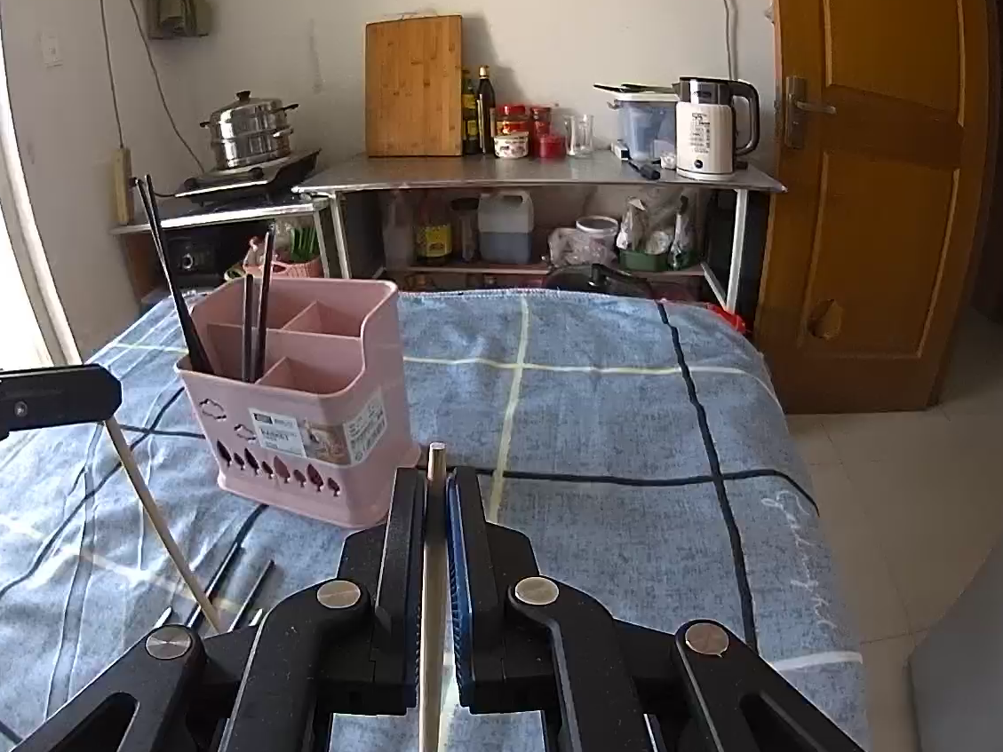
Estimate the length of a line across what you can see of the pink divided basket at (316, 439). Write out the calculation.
Actual size ≈ 17.5 cm
Edge pixels: (280, 277), (310, 516)
Apparent size = √((310 - 280)² + (516 - 277)²) = 241 px
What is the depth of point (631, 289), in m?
1.336
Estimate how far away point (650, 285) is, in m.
1.361
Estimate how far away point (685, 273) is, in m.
1.434
